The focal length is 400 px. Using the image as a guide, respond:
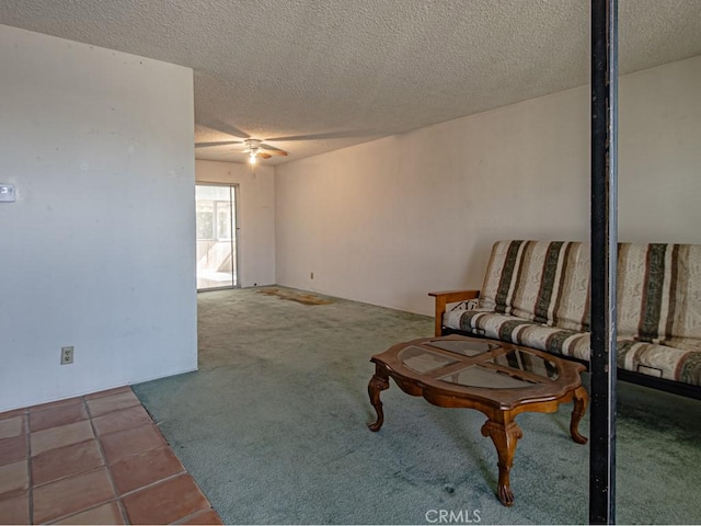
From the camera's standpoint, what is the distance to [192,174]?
300cm

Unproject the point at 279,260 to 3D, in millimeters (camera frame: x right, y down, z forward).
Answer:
(-1324, -51, 7562)

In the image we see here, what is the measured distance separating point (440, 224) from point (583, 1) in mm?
2631

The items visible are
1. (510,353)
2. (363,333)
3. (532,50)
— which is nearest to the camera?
(510,353)

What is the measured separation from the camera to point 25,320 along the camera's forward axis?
2412mm

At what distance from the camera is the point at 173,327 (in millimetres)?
2941

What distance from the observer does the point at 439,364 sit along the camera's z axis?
6.50 feet

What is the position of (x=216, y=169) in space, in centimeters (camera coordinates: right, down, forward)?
(-227, -159, 684)

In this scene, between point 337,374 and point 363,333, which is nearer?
point 337,374

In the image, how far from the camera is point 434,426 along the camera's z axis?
7.00ft

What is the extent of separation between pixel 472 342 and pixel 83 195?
102 inches

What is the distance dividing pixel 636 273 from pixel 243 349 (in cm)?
302

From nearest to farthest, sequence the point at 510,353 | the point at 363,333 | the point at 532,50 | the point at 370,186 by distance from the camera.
1. the point at 510,353
2. the point at 532,50
3. the point at 363,333
4. the point at 370,186

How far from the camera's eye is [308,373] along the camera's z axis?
295 cm

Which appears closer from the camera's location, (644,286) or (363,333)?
(644,286)

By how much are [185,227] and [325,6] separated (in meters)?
1.75

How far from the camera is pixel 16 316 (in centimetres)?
239

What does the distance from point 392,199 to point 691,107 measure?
3.01m

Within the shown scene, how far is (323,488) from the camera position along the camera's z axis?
1.62 meters

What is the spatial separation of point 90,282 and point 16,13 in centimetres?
154

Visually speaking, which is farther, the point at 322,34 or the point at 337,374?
the point at 337,374

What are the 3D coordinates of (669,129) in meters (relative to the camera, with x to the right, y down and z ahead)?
(2.28, -0.95, 2.88)

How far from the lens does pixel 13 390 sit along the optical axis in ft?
7.82
